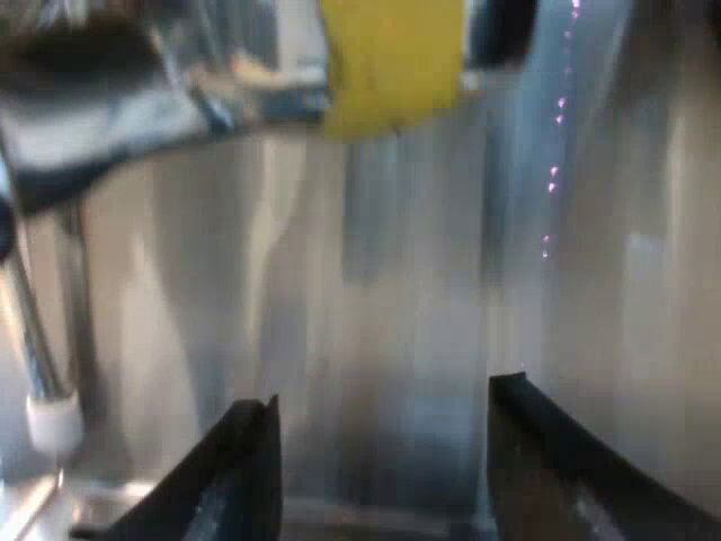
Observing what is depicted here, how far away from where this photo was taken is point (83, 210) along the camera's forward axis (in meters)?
0.165

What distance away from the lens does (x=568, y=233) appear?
6.32 inches

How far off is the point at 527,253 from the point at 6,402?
0.481 feet

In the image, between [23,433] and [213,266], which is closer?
[213,266]

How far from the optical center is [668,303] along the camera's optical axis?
0.164 metres

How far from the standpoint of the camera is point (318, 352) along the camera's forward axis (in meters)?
0.176

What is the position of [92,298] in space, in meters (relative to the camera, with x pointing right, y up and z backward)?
(-0.070, -0.004, -0.174)

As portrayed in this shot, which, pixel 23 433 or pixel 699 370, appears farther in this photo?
pixel 23 433

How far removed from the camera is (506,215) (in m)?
0.160

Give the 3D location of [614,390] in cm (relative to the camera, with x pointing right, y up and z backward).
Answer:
(6.0, -2.7, -17.2)

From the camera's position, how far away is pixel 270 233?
165mm

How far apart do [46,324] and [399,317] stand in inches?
3.55

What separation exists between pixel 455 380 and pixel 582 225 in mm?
50

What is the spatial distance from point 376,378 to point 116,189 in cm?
7.8

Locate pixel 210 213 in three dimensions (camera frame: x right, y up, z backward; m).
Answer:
(-0.038, 0.017, -0.164)

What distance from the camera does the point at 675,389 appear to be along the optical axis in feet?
0.557

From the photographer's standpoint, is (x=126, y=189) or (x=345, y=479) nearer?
(x=126, y=189)

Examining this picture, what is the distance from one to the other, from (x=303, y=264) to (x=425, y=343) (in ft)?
0.119

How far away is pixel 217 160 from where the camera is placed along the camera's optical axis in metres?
0.159

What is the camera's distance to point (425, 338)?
0.173 meters

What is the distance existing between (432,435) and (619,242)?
0.225 feet
